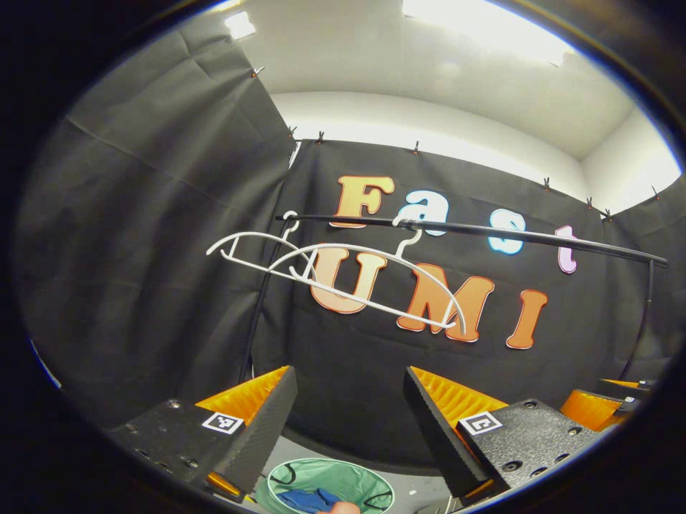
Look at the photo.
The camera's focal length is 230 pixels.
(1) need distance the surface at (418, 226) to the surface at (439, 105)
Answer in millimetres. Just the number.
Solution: 2275
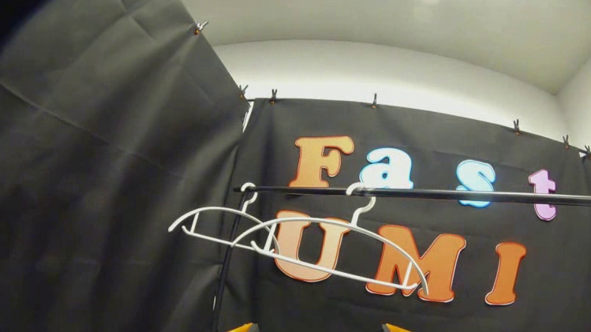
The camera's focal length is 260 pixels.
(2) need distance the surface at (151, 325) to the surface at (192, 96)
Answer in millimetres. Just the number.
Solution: 1016
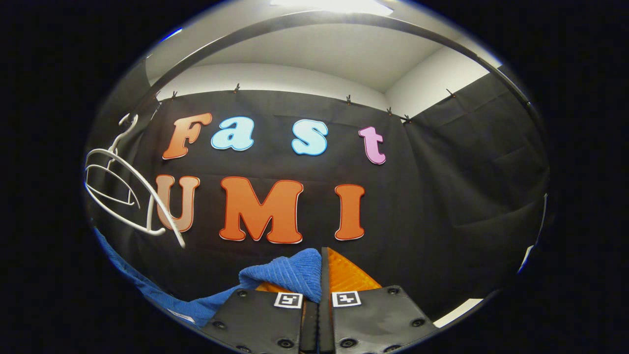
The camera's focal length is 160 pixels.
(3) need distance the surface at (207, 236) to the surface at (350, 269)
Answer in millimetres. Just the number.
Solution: 726
